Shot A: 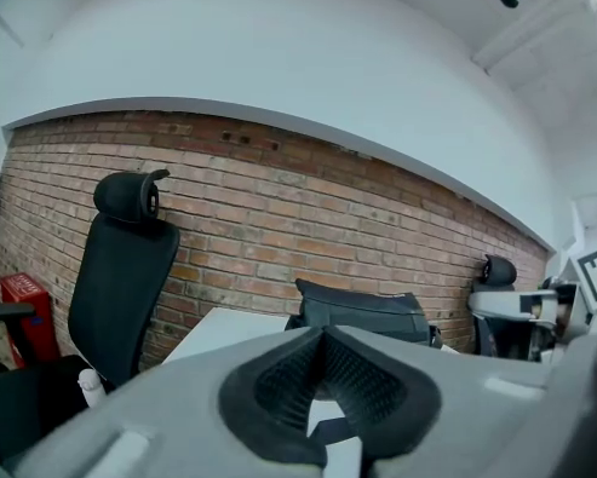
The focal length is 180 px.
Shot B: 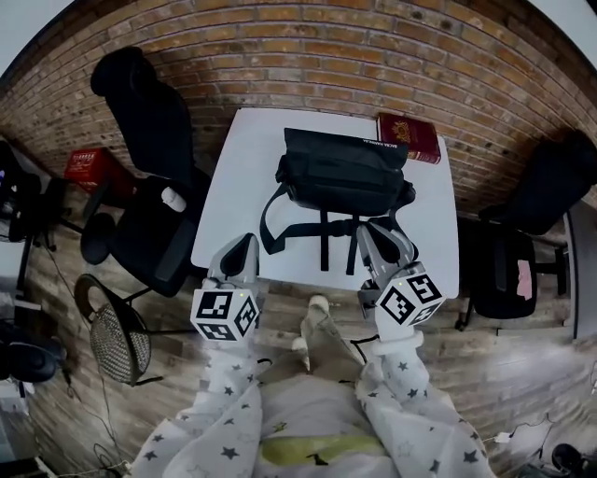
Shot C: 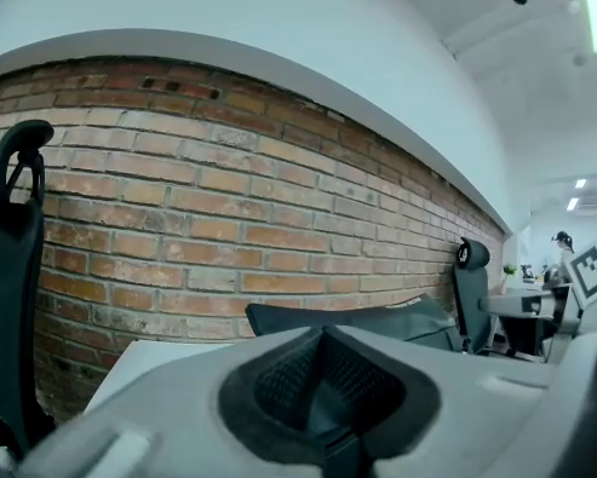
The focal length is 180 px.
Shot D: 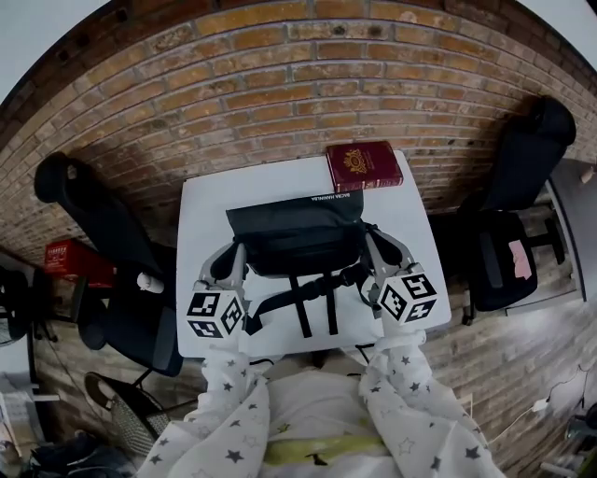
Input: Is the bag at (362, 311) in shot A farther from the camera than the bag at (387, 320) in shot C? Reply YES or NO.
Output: YES
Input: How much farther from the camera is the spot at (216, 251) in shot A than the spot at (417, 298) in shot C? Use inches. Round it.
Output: 14 in
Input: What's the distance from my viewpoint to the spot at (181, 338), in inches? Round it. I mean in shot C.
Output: 15 in
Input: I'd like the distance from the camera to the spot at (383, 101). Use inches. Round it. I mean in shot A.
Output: 22 in
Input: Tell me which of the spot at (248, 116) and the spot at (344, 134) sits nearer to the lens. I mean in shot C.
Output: the spot at (248, 116)
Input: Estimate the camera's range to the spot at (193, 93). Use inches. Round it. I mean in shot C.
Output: 15 in
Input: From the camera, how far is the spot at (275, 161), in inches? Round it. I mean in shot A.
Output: 26 in
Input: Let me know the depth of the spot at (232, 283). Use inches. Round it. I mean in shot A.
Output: 25 in
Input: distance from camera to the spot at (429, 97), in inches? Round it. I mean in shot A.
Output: 23 in
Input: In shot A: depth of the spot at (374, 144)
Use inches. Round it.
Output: 23 in
